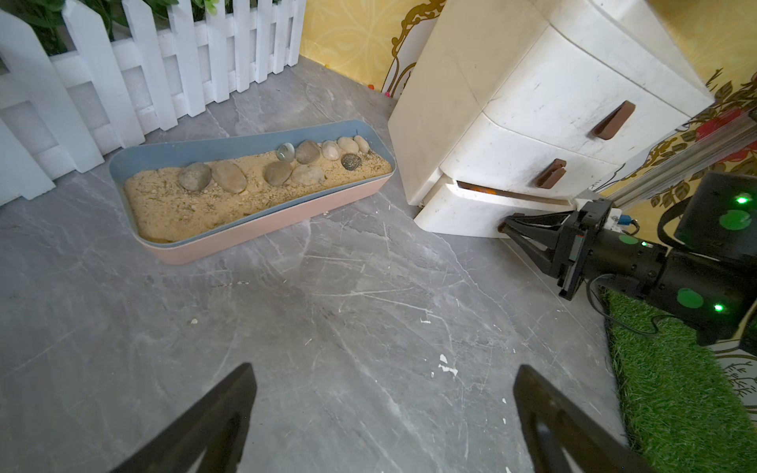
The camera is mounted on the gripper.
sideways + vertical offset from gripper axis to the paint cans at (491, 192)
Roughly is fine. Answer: right 15 cm, then down 3 cm
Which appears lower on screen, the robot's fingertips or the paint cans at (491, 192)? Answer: the robot's fingertips
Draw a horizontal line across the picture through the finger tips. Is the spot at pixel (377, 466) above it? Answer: no
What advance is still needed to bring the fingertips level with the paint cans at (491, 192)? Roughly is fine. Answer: approx. 27 cm
